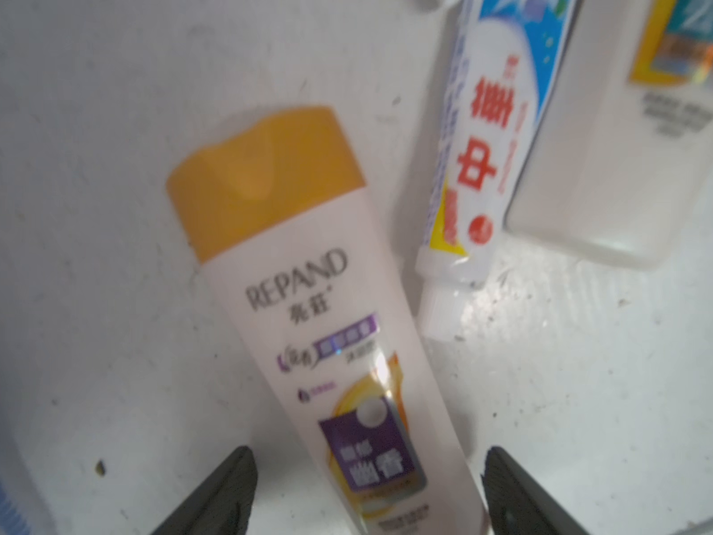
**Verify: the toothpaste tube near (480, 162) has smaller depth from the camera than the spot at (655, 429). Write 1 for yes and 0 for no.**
1

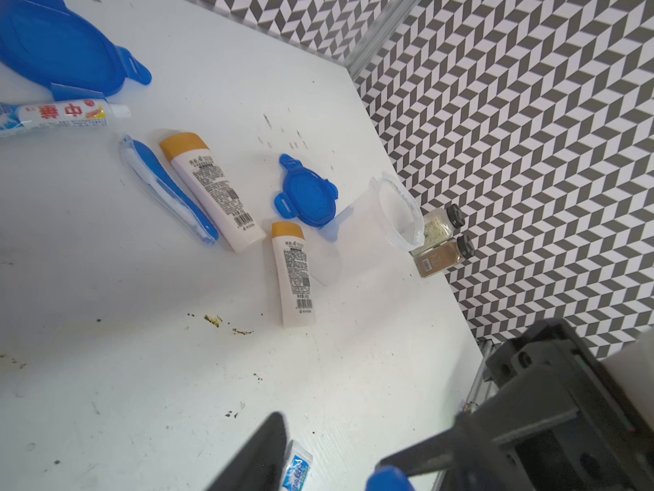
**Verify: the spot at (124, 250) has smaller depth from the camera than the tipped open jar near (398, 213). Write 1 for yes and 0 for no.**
1

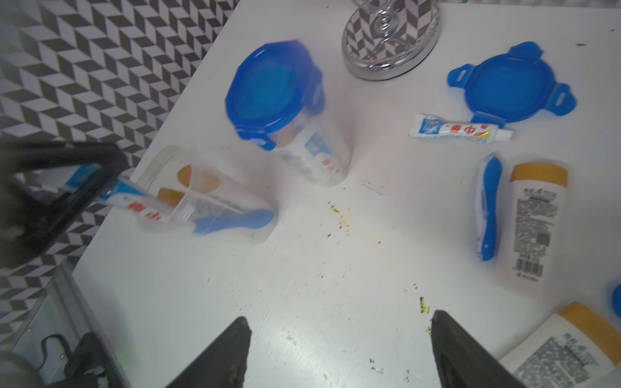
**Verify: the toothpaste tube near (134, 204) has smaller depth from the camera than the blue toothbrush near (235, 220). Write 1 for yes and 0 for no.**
1

